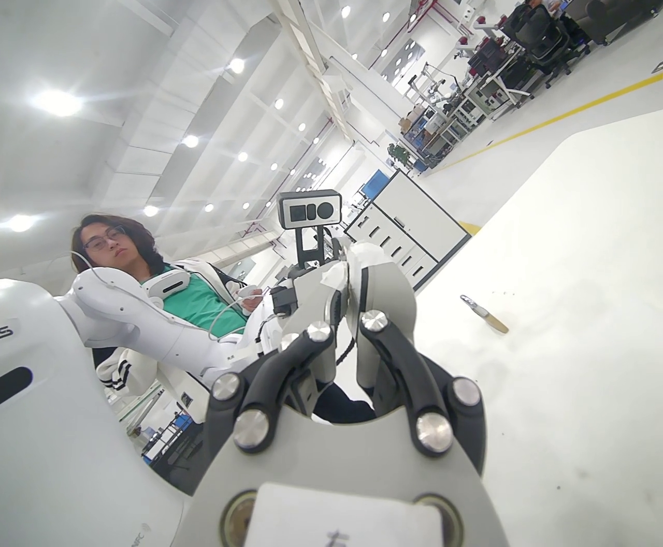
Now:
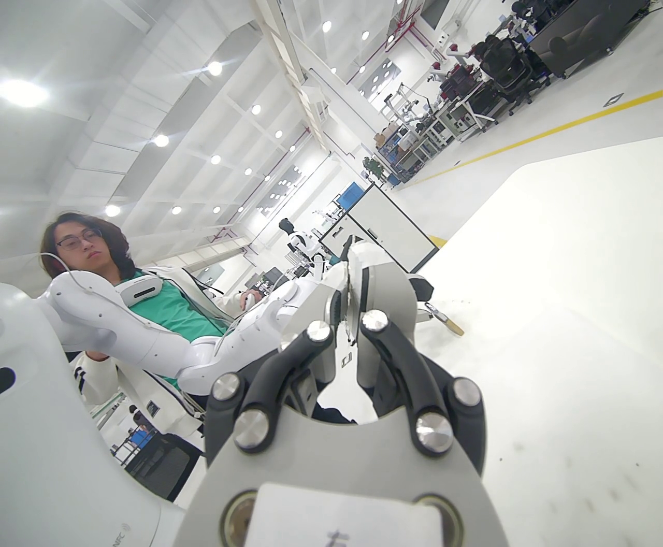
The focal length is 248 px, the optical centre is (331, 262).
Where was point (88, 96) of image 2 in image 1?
[119, 103]
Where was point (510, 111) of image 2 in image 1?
[547, 83]
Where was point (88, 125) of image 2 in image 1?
[121, 131]
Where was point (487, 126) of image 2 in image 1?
[521, 101]
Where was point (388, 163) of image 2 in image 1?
[414, 148]
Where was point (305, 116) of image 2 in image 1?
[328, 106]
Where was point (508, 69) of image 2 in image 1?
[543, 38]
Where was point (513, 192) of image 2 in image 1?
[561, 165]
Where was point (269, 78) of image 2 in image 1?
[290, 71]
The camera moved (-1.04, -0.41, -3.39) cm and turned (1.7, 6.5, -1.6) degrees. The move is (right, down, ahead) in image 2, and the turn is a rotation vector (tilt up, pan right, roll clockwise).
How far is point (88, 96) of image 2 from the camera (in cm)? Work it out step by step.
Same point in image 1: (119, 103)
Lens distortion: too large to triangulate
Depth ≈ 227.7 cm
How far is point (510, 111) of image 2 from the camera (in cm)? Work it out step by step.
Same point in image 1: (547, 83)
Lens distortion: too large to triangulate
Depth ≈ 374.6 cm
